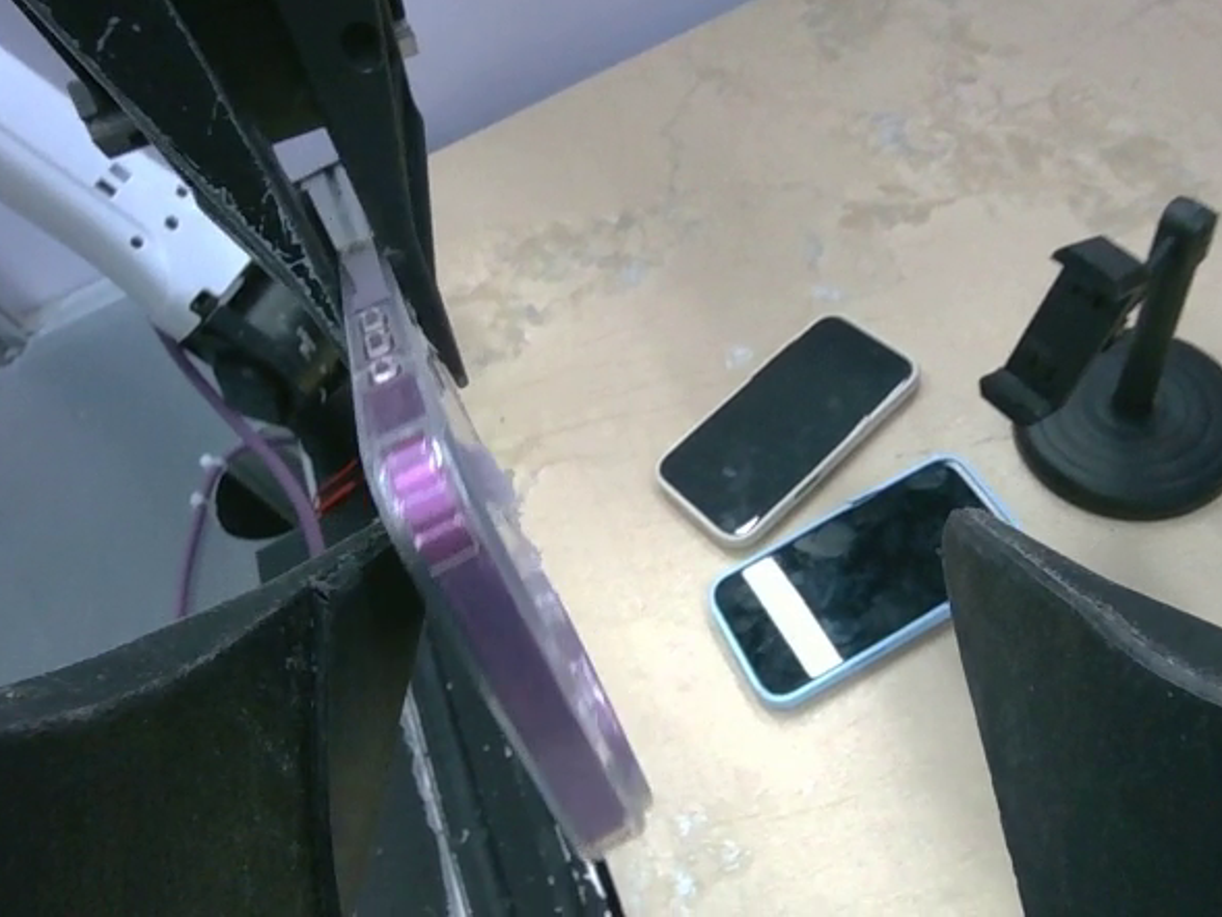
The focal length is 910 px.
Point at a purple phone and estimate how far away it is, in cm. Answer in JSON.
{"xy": [442, 492], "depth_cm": 10.4}
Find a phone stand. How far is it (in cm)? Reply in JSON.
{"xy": [1121, 403], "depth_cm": 44.7}
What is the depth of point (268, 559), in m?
0.535
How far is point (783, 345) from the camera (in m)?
0.549
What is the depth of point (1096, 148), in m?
0.580
